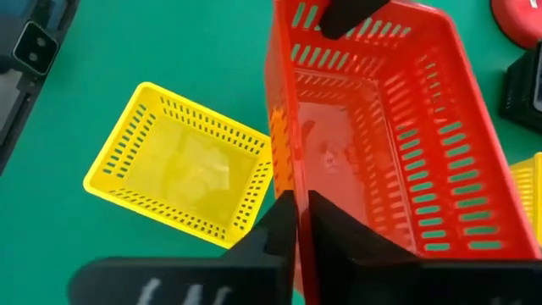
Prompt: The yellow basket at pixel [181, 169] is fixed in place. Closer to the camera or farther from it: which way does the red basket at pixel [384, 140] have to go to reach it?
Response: farther

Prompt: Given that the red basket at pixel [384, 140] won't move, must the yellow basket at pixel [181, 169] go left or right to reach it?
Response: right

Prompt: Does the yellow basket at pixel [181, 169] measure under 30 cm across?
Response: Yes

